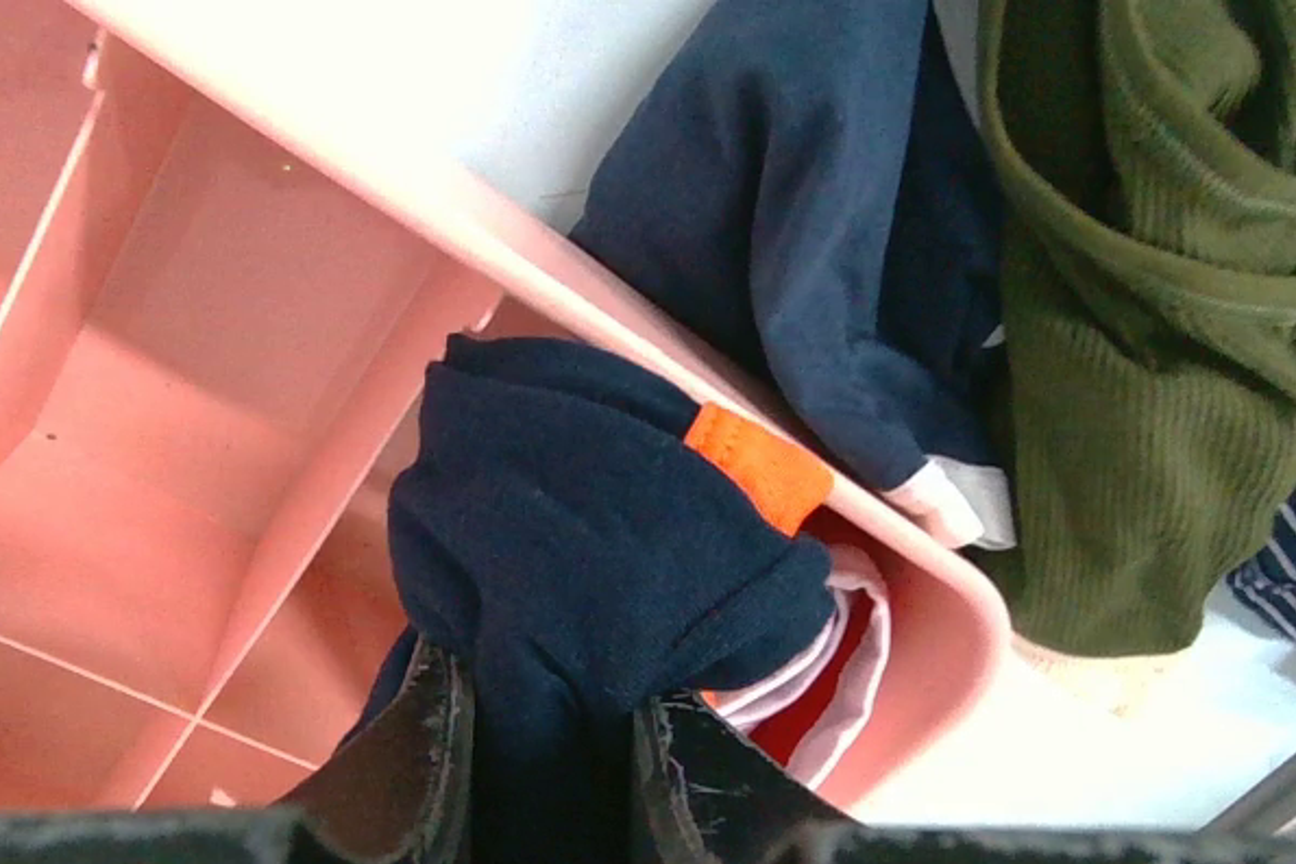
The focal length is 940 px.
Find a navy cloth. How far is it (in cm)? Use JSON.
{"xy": [800, 223], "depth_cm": 16.9}
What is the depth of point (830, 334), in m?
0.19
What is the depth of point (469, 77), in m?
0.19
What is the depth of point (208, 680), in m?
0.21
